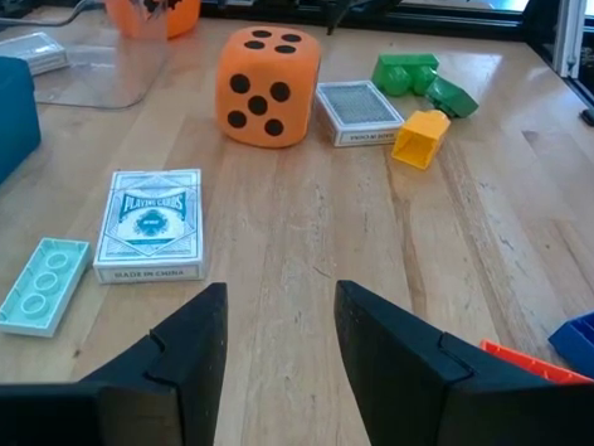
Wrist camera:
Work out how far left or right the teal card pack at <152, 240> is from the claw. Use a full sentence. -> The arm's lateral step to align the jaws with the teal card pack at <152, 240> is 66 mm to the left.
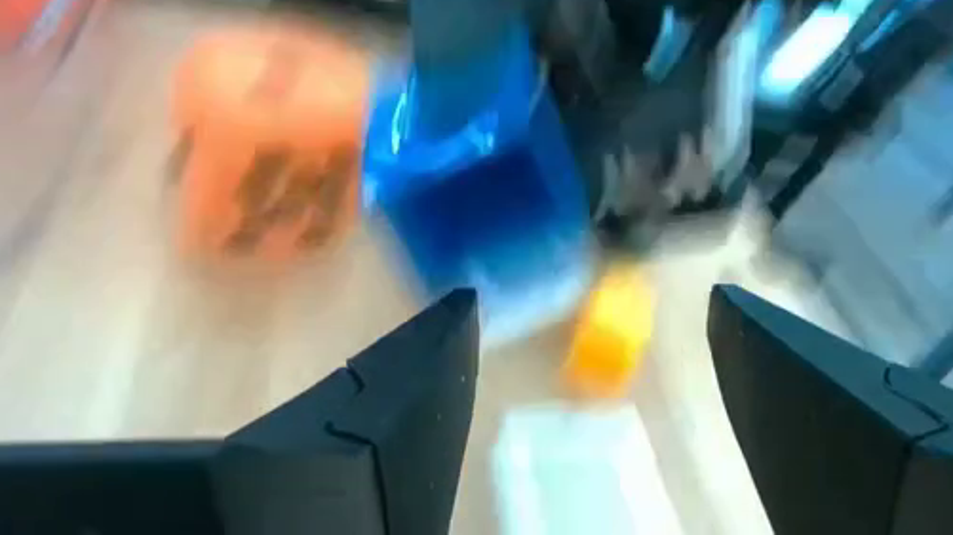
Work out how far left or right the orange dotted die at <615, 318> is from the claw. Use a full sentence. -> The arm's lateral step to align the jaws with the orange dotted die at <615, 318> is 27 mm to the right.
